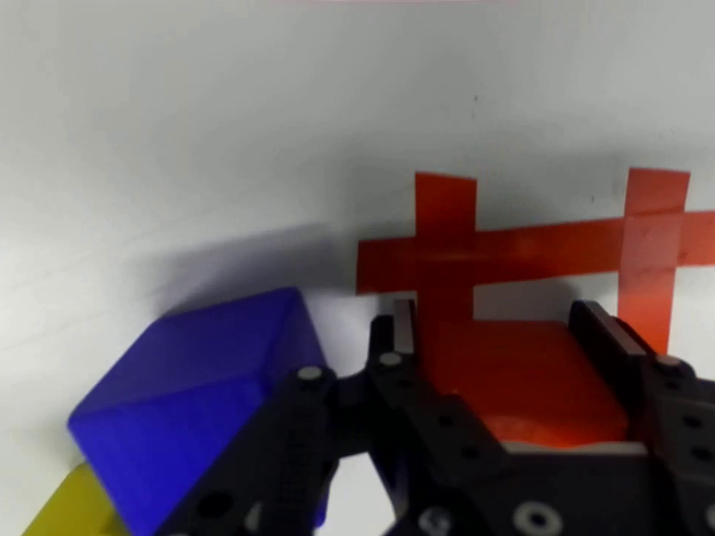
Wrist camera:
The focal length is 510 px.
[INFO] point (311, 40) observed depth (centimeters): 13.6
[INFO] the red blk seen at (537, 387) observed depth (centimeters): 12.8
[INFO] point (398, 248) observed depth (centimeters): 15.7
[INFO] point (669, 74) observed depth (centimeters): 13.4
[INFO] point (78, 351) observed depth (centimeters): 17.5
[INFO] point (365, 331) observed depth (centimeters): 16.8
